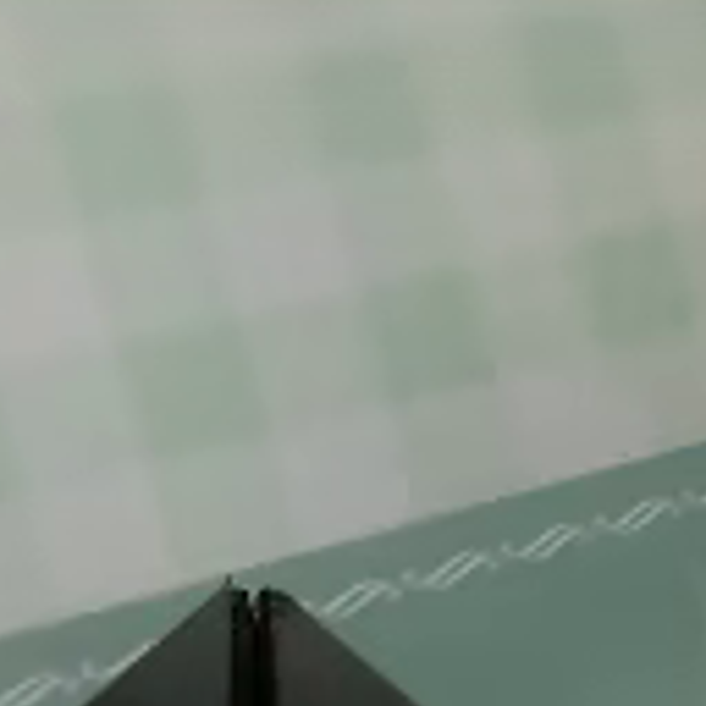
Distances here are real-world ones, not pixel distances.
<question>Calculate the distance from point column 157, row 510 to point column 24, row 162. No need to be exact.</question>
<answer>11 cm.</answer>
<question>Calculate the distance from point column 201, row 504 to point column 659, row 63. No need to be exact.</question>
<answer>21 cm.</answer>
<question>Calculate the distance from point column 581, row 626 to point column 460, row 350. No need to be exact.</question>
<answer>10 cm.</answer>
<question>please estimate depth for point column 157, row 510
No need to be exact.</question>
<answer>39 cm.</answer>
<question>Range to point column 201, row 504? No need to be exact.</question>
<answer>39 cm.</answer>
<question>What's the camera's distance to point column 24, row 162? No need to be exact.</question>
<answer>38 cm.</answer>
<question>Give me the range from the camera to point column 659, row 63. No need to be exact.</question>
<answer>46 cm.</answer>
<question>How far off is point column 460, row 350 from whoever took this picture? No need to be exact.</question>
<answer>43 cm.</answer>
